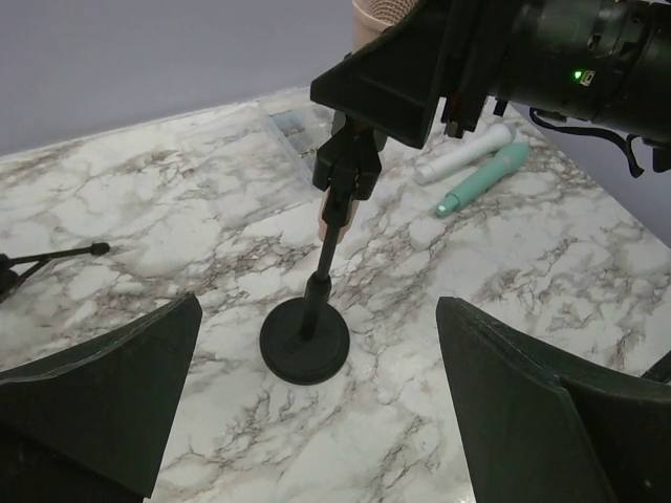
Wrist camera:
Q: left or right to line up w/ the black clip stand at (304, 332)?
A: Left, that's it.
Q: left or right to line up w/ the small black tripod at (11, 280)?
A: Left, that's it.
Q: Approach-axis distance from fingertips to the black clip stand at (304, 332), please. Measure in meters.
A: About 0.156 meters, forward only.
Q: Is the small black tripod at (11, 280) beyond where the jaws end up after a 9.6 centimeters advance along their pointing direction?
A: Yes.
